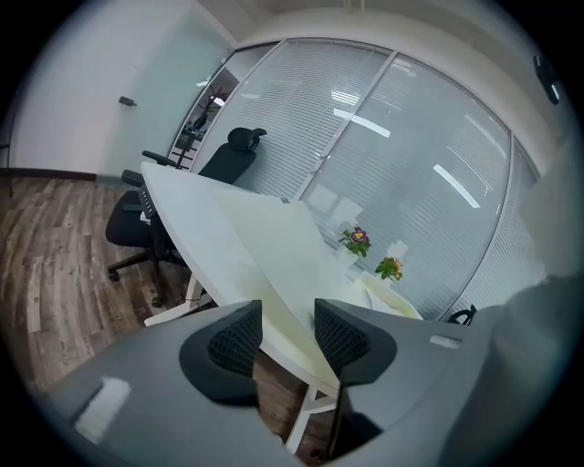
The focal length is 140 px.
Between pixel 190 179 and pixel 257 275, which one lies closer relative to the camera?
pixel 257 275

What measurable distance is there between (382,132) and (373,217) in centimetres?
46.4

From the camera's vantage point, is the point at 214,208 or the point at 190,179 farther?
the point at 190,179

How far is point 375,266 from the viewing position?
0.611 meters

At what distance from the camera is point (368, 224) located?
2.021ft

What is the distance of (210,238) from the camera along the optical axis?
0.198 metres

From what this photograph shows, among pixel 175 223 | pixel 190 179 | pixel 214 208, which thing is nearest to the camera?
pixel 175 223

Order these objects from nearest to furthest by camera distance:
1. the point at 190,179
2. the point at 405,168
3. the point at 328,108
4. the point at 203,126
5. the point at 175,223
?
1. the point at 175,223
2. the point at 190,179
3. the point at 405,168
4. the point at 328,108
5. the point at 203,126

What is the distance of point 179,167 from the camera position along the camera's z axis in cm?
158.1

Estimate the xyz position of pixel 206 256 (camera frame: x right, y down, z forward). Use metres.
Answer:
(-0.111, 0.032, 0.162)

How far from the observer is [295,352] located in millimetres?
113

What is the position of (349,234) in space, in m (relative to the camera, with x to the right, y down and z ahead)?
(0.213, 0.010, 0.476)

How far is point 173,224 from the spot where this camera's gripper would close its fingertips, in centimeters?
20.2

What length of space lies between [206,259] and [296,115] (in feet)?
3.133

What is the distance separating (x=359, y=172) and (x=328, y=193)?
18.7 cm

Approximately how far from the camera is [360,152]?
1.975ft

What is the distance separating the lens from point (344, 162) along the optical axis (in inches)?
25.02

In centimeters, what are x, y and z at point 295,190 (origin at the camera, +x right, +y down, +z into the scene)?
(2.1, -23.1, 73.2)

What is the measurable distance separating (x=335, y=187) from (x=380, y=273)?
17.75 inches

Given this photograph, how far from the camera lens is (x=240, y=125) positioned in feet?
2.816

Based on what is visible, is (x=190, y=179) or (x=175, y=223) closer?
(x=175, y=223)

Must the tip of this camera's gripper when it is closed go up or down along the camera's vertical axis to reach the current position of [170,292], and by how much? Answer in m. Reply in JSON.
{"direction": "down", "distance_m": 0.444}

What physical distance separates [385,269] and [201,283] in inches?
22.75

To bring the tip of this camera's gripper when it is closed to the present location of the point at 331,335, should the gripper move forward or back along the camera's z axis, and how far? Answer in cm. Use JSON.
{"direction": "back", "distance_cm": 2.7}

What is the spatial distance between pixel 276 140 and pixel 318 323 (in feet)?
3.052

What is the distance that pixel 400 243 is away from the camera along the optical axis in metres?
0.564

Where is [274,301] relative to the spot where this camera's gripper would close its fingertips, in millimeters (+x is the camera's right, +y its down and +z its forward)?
(-30, 35, 54)
